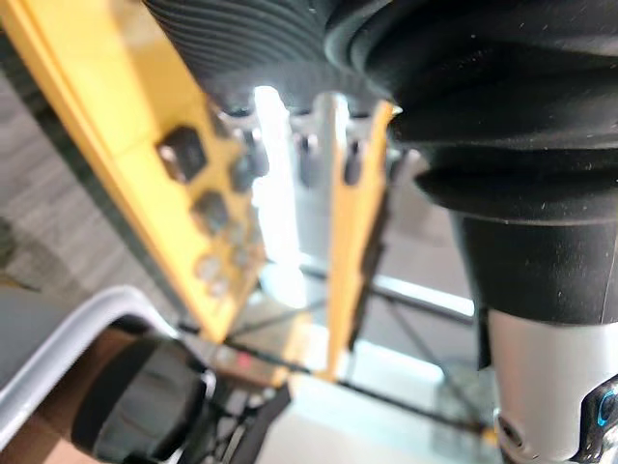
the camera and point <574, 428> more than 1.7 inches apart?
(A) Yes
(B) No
(A)
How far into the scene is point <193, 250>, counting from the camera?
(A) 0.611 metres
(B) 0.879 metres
(B)
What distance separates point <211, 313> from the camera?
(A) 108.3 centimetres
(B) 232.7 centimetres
(A)
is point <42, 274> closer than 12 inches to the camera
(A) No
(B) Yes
(A)
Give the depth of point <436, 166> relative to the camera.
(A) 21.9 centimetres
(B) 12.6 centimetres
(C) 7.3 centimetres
(C)
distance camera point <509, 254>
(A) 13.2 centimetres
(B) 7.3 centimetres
(B)
